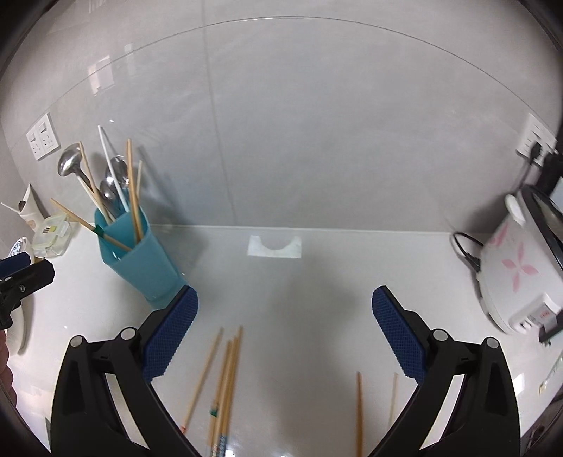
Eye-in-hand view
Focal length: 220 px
### Which object, the spot at pixel (256,44) or the spot at pixel (307,223), has more distance to the camera? Reply in plain English.
The spot at pixel (307,223) is deeper.

### Please report the distance between the lens and the spot at pixel (134,211). Reply in plain English.
It's roughly 25.4 centimetres from the lens.

### Tell me how far into the scene the spot at pixel (264,105) sits, measured from the camera. Reply in plain English.
Estimated at 23.5 centimetres.

### Based on this photo, what's the distance between the spot at pixel (134,211) and the spot at pixel (256,44)? Reply in plain English.
Just about 27.2 centimetres.

### Could you check if the spot at pixel (364,271) is closer to the camera than 74 centimetres?
Yes

### From where this photo was taken, how far away is the spot at pixel (340,186)? Reply in plain English.
Looks like 32.5 centimetres.

### In this picture, how far from the camera is the spot at pixel (377,210)? Reply in plain English.
I'd estimate 35.6 centimetres.

